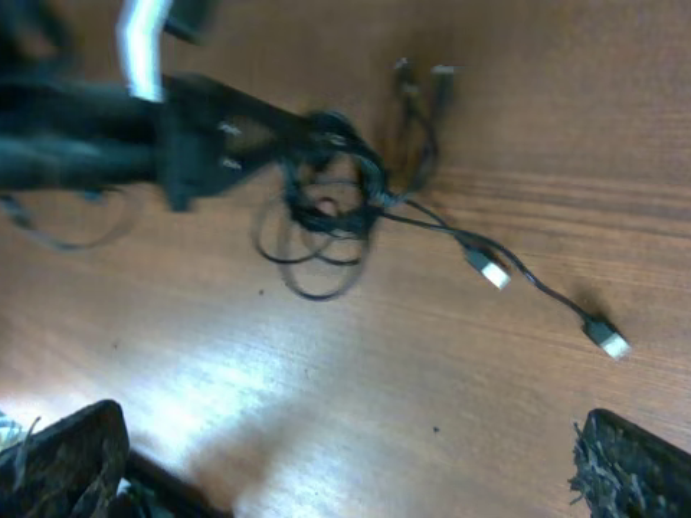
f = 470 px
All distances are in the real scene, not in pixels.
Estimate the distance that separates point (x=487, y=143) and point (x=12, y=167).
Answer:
Approximately 10.7 inches.
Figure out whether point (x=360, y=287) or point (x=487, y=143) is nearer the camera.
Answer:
Point (x=487, y=143) is nearer.
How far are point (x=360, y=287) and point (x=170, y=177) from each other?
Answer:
My estimate is 6.9 inches.
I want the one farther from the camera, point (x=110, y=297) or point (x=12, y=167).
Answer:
That would be point (x=110, y=297).
